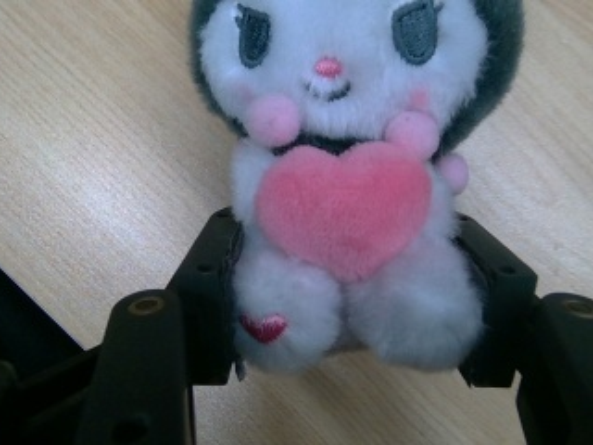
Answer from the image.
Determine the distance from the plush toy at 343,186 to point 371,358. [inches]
Looks like 3.2 in.
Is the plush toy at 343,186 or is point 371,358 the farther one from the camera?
Point 371,358 is further away.
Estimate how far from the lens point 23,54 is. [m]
Close to 0.133 m.
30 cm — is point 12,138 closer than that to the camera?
Yep.
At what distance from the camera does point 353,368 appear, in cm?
12.5 cm from the camera.
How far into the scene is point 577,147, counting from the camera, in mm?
Somewhere near 127 mm.
